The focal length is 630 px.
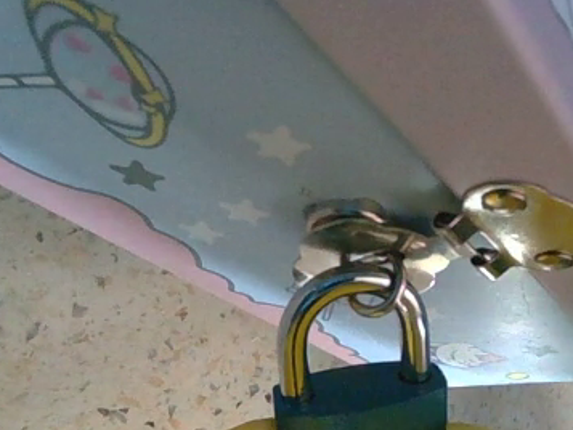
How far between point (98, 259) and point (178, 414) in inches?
1.55

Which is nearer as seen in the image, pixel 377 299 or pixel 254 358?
pixel 377 299

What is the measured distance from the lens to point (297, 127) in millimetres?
71

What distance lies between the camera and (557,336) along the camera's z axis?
4.59 inches

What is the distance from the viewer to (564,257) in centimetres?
7.8

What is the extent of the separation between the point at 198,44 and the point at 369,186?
0.03 meters

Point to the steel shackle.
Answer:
(352,308)

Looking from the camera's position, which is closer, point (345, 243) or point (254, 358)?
point (345, 243)

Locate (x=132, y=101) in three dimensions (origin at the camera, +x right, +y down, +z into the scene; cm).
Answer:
(-1.7, -1.3, 7.3)

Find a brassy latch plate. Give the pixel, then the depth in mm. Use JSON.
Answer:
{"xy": [528, 223], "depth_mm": 73}

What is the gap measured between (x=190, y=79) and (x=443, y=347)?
0.09m

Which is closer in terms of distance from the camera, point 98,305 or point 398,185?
point 398,185

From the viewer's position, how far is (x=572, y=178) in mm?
65

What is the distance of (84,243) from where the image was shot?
0.13 m

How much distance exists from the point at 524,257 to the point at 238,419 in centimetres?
9.4

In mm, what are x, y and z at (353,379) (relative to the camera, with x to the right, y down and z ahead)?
(10, 24, 89)

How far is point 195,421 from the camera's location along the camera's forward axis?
142 mm

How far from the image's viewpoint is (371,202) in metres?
0.08

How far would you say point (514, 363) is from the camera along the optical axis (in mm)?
136
